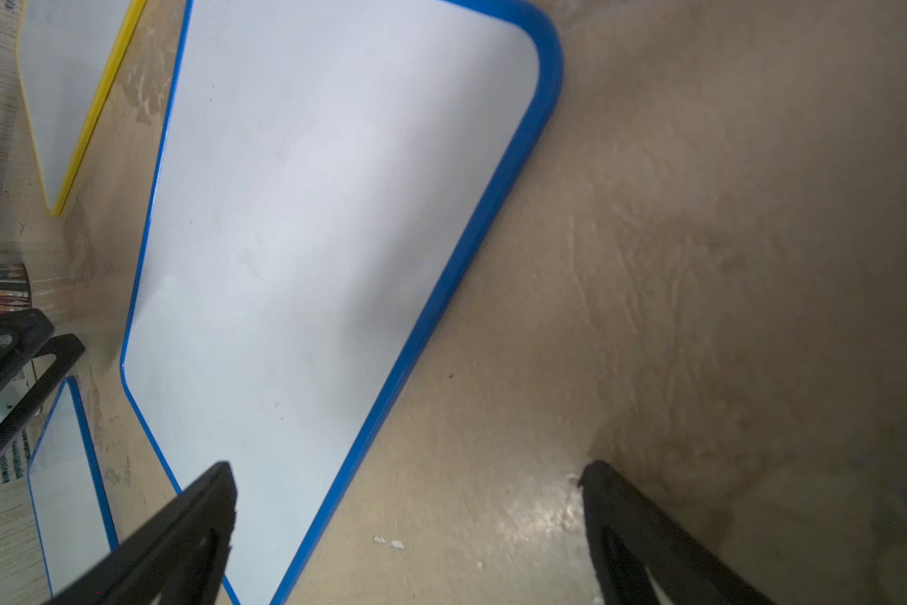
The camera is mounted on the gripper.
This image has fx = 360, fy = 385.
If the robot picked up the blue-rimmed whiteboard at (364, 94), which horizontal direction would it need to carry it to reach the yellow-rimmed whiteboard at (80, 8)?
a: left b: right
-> a
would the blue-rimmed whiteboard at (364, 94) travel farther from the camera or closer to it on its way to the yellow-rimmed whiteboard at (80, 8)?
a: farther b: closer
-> a
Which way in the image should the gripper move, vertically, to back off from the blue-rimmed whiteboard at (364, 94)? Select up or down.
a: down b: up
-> a
